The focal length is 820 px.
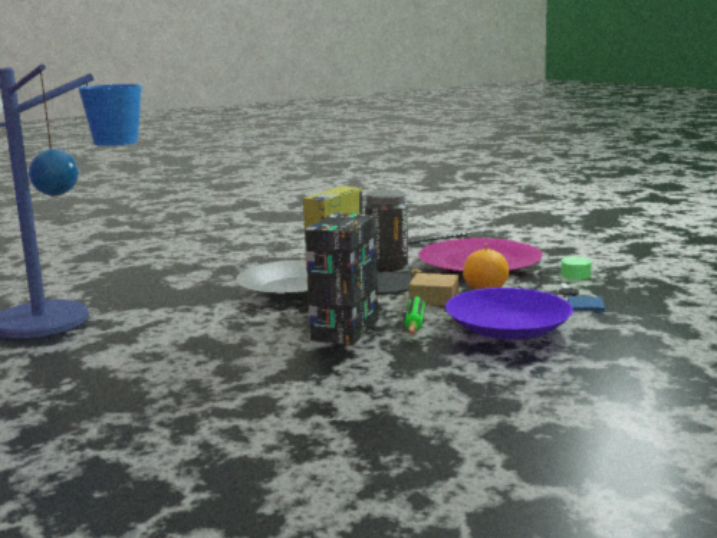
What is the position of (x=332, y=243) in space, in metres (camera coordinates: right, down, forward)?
(-0.031, -0.031, 0.993)

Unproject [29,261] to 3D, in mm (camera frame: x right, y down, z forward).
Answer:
(-449, -11, 1106)

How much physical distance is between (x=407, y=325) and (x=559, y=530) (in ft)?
1.449

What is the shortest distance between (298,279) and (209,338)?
0.835ft

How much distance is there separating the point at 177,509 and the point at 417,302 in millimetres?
499

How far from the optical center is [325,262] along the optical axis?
1.004 meters

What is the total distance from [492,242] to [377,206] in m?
0.251

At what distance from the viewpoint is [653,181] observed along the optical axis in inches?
77.21

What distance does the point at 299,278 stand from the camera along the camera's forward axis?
50.87 inches

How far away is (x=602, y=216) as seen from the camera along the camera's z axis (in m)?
1.640

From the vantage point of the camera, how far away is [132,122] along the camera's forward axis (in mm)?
1094

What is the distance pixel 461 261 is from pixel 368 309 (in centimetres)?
33.8

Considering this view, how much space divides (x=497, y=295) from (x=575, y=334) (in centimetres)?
12.8

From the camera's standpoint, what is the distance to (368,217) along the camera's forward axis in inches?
41.26

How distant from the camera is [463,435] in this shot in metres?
0.795

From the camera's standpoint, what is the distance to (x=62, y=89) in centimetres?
108.8

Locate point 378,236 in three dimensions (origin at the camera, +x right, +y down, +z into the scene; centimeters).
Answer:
(3.2, -5.2, 130.3)

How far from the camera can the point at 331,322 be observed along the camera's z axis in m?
1.024
